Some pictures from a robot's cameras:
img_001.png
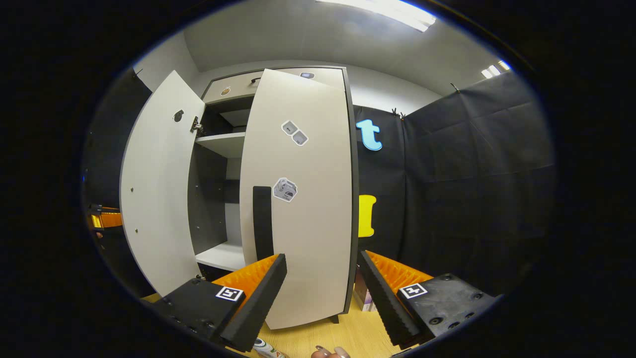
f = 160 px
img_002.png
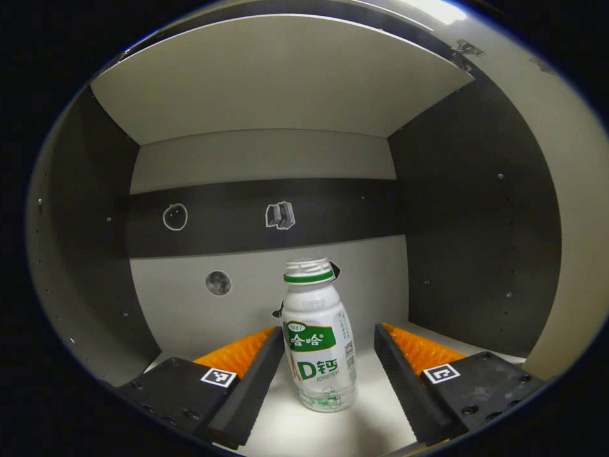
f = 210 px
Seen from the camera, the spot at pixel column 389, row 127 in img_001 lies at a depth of 109 cm.
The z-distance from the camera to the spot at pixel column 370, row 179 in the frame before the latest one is 101 cm.
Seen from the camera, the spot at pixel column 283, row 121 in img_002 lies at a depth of 30 cm.
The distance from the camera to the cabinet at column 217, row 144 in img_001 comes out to 46 cm.
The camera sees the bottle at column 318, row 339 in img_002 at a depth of 13 cm.
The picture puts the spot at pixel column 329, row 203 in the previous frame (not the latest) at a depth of 35 cm.
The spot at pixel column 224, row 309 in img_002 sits 28 cm from the camera.
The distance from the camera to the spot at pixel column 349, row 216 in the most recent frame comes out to 33 cm.
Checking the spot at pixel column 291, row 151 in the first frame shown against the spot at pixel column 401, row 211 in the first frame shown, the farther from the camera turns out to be the spot at pixel column 401, row 211 in the first frame shown.
